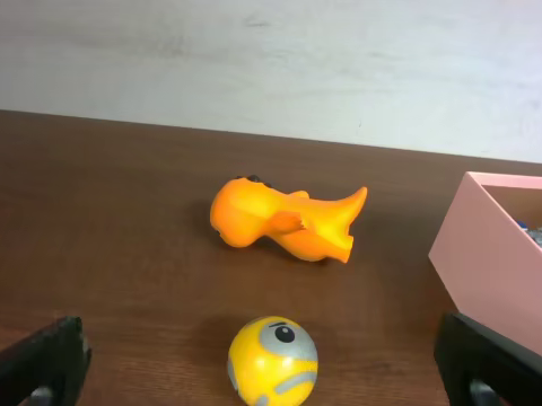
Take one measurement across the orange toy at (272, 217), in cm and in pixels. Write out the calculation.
Physical span ≈ 12.8 cm
Edges: (211, 211), (348, 225)
Span in pixels = √((348 − 211)² + (225 − 211)²) = 138 px
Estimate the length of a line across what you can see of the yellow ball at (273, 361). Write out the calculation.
Physical span ≈ 5.4 cm
Edges: (228, 361), (316, 361)
Span in pixels = 316 − 228 = 88 px
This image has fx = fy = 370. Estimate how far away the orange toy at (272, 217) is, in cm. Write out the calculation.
Depth = focal length × physical span ÷ span in pixels = 370 × 12.8 ÷ 138 = 34.3 cm
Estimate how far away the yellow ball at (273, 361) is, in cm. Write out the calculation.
Depth = focal length × physical span ÷ span in pixels = 370 × 5.4 ÷ 88 = 22.7 cm
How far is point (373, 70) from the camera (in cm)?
55.6
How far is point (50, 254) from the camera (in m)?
0.341
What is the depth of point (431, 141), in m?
0.615
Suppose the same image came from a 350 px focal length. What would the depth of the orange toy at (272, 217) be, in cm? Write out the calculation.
Depth = focal length × physical span ÷ span in pixels = 350 × 12.8 ÷ 138 = 32.5 cm
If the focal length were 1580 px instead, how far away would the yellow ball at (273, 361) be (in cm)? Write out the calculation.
Depth = focal length × physical span ÷ span in pixels = 1580 × 5.4 ÷ 88 = 97.0 cm
